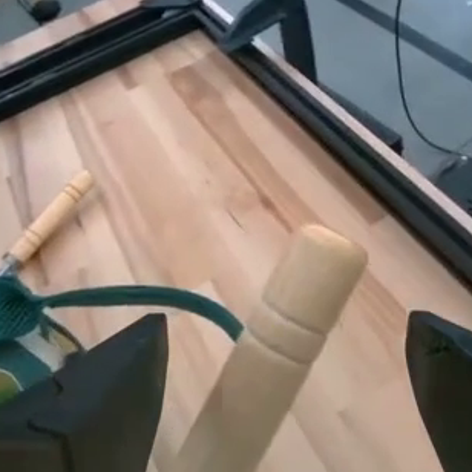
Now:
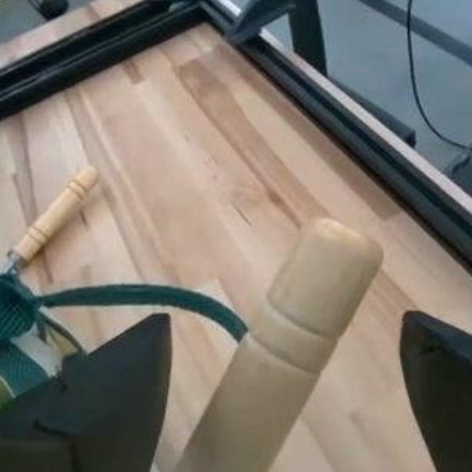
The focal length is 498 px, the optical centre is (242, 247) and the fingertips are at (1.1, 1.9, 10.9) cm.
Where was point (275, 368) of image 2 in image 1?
[271, 362]
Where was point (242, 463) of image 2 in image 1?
[237, 454]
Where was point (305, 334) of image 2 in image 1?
[298, 330]
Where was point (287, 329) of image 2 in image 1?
[281, 325]
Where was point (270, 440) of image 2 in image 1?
[264, 430]
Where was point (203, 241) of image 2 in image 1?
[196, 244]
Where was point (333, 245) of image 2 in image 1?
[322, 250]
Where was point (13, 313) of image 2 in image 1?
[18, 313]
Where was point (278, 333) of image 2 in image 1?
[273, 329]
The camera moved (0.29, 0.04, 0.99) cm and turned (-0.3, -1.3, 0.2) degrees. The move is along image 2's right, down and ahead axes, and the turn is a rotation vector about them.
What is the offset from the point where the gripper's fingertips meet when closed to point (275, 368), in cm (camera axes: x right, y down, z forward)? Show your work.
Match in image 1: (271, 362)
Lens distortion: small
Corrected for the turn = (271, 362) rotated by (0.3, 1.3, -0.2) degrees = (283, 359)
Parallax in y = 359 - 368 = -9 px, too small to triangulate
Depth ~ 9.6 cm
Right of the camera = (x - centre x) * depth / focal length = (275 - 242) * 9.6 / 498 = 0.6 cm
Down from the camera = (y - centre y) * depth / focal length = (368 - 247) * 9.6 / 498 = 2.3 cm
From the fingertips = (right, down, depth) - fingertips = (0.6, 2.3, 9.6) - (1.1, 1.9, 10.9) = (-0.5, 0.4, -1.3) cm
Between the fingers? yes
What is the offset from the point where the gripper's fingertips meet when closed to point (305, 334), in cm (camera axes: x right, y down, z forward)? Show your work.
Match in image 1: (298, 330)
Lens distortion: small
Corrected for the turn = (298, 330) rotated by (0.3, 1.3, -0.2) degrees = (310, 327)
Parallax in y = 327 - 334 = -7 px, too small to triangulate
Depth ~ 9.4 cm
Right of the camera = (x - centre x) * depth / focal length = (305 - 242) * 9.4 / 498 = 1.2 cm
Down from the camera = (y - centre y) * depth / focal length = (334 - 247) * 9.4 / 498 = 1.6 cm
From the fingertips = (right, down, depth) - fingertips = (1.2, 1.6, 9.4) - (1.1, 1.9, 10.9) = (0.1, -0.3, -1.5) cm
Between the fingers? yes
